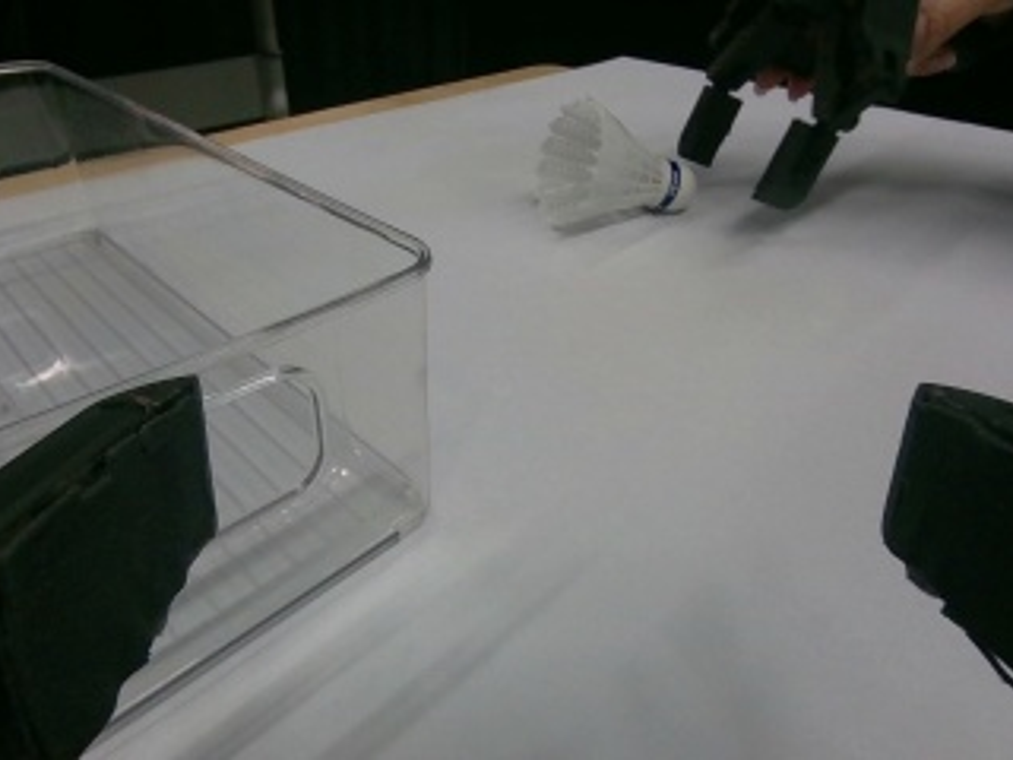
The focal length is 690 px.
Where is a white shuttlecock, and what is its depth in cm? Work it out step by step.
Location: (606, 159)
Opposite edges: (598, 102), (619, 214)
Apparent size = sqrt((619 - 598)^2 + (214 - 102)^2) = 114 px
Actual size ≈ 5.5 cm
Depth = focal length * actual size / apparent size = 690 * 5.5 / 114 = 33.3 cm
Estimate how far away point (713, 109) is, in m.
0.381
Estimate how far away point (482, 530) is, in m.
0.187
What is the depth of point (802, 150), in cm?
31.8
